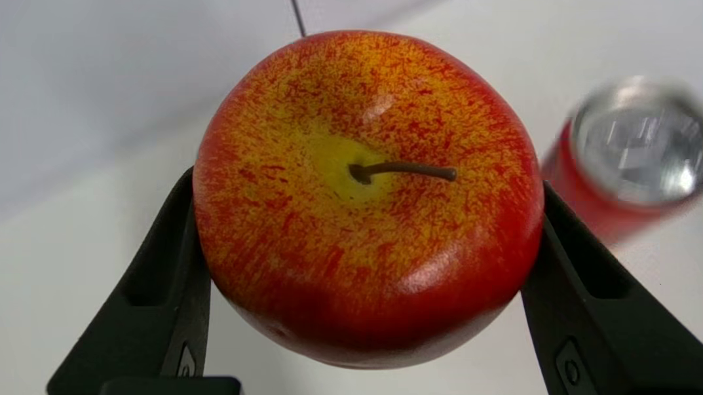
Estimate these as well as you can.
Work out how far the red drink can at pixel <632, 152> is from the camera's viewpoint.
A: 0.09 m
B: 0.17 m
Answer: B
How far away does the point at <561, 291> sit from the point where this was shot?
A: 0.12 m
B: 0.08 m
Answer: B
Tell me the distance between the camera and the apple at pixel <364, 199>.
A: 0.17 m
B: 0.08 m
Answer: B
Roughly how far is the apple at pixel <364, 199> from the red drink can at pixel <632, 152> in the actual scene?
A: 0.15 m
B: 0.07 m
C: 0.10 m
D: 0.22 m
Answer: A
Which has the larger depth value, the point at <693, 137> or the point at <291, 236>?
A: the point at <291, 236>
B: the point at <693, 137>
Answer: B
Pick the nearer of the point at <342, 174> and the point at <43, 126>.
A: the point at <342, 174>
B: the point at <43, 126>
Answer: A
